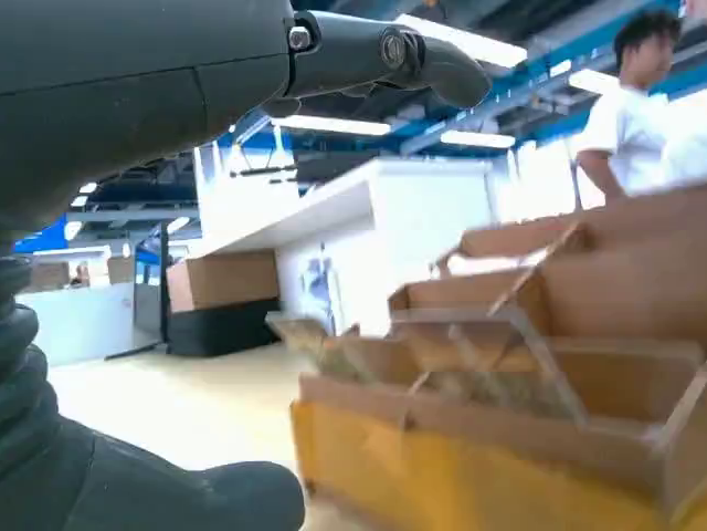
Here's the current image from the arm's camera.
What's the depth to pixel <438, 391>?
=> 0.177 m
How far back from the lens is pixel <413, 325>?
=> 0.156 m
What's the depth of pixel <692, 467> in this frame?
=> 0.114 m
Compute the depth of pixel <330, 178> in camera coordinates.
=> 0.664 m
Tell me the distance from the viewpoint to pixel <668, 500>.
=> 0.110 m
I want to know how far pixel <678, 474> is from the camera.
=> 0.111 m
